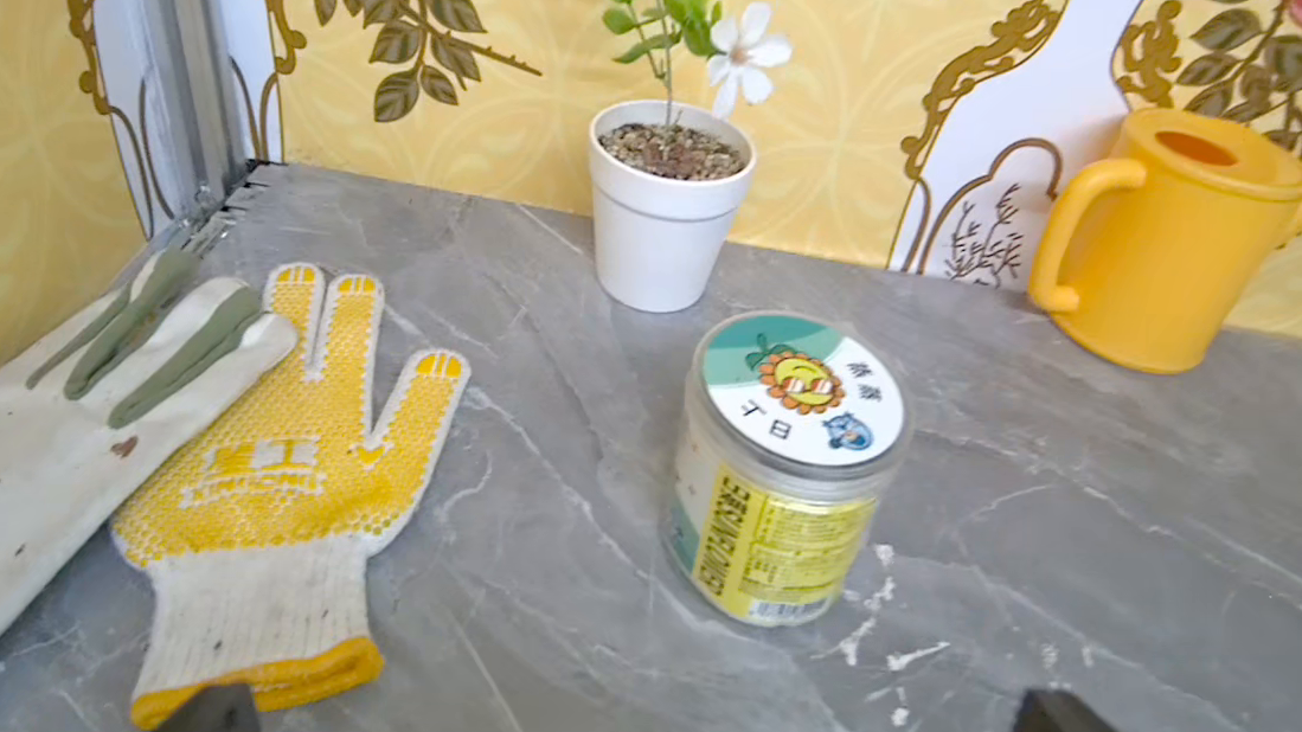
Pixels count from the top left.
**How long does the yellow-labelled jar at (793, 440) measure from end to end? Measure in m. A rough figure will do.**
0.11 metres.

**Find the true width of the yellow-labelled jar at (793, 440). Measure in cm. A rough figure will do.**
7 centimetres.

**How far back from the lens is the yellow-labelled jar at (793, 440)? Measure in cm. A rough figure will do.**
26 centimetres.

